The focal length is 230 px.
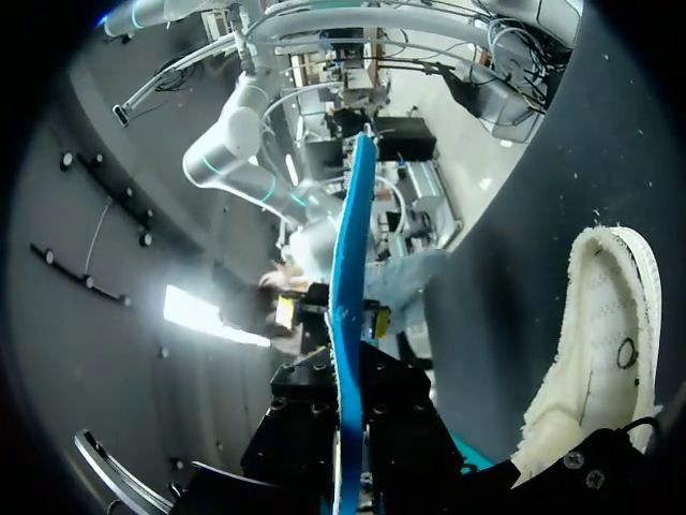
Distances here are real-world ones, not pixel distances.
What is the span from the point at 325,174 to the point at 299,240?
1.999 meters

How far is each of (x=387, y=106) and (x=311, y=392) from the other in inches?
156.34

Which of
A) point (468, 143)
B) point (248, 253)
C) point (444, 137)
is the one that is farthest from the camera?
point (248, 253)

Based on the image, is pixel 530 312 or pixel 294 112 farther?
pixel 294 112

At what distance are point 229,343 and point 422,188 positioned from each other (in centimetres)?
350.7

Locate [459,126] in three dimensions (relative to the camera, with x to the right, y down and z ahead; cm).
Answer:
(83.6, -105.2, 134.6)

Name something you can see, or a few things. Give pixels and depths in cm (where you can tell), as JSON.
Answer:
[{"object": "blue underside", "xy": [348, 290], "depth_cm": 8.1}, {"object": "shoe", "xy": [597, 342]}]

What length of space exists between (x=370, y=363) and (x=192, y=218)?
297.1 centimetres

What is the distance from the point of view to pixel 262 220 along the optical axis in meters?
4.642

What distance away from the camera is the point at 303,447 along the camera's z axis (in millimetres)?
52

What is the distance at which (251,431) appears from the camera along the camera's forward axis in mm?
2979

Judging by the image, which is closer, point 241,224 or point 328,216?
point 328,216

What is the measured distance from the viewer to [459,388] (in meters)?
0.385

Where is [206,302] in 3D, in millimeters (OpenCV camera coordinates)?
(-1463, 387, 1959)

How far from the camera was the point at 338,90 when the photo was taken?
129.40 inches

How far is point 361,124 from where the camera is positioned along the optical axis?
3468 millimetres

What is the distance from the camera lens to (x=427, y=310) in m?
0.607

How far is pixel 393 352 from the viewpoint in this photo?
1.252m
